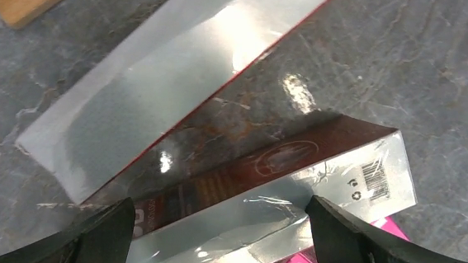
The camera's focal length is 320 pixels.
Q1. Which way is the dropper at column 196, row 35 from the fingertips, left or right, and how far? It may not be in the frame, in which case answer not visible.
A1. not visible

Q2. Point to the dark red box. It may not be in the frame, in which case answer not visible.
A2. column 286, row 180

